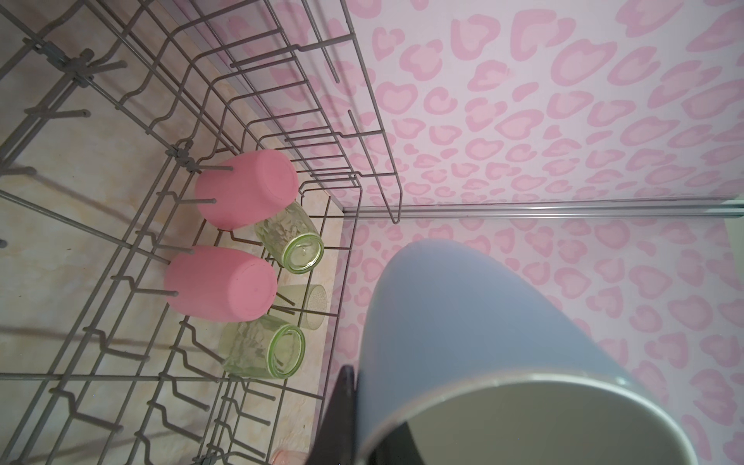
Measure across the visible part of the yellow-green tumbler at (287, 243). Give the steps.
Real size ≈ 7.1 cm
Edge pixels: (271, 255), (314, 226)
Apparent size = sqrt((314 - 271)^2 + (255 - 226)^2) = 52 px
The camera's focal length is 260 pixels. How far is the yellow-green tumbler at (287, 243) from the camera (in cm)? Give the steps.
Distance = focal length * real size / apparent size = 260 * 7.1 / 52 = 35.5 cm
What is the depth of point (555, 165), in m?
0.567
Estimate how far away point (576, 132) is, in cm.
48.1
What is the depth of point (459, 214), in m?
0.767
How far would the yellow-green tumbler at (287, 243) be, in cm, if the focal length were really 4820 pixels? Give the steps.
Distance = focal length * real size / apparent size = 4820 * 7.1 / 52 = 658.1 cm
